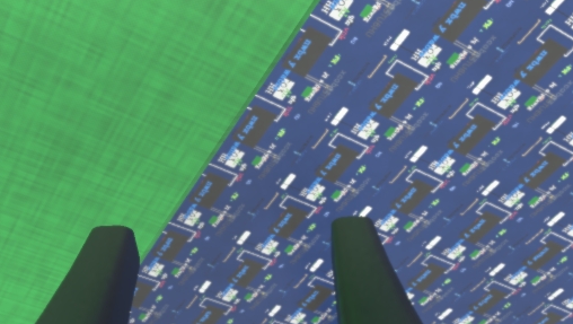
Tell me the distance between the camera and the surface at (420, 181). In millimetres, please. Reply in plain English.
The photo places the surface at (420, 181) at a depth of 1097mm.
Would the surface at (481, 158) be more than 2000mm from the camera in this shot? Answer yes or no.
No
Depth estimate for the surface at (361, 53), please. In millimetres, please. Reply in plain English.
The depth of the surface at (361, 53) is 935mm.
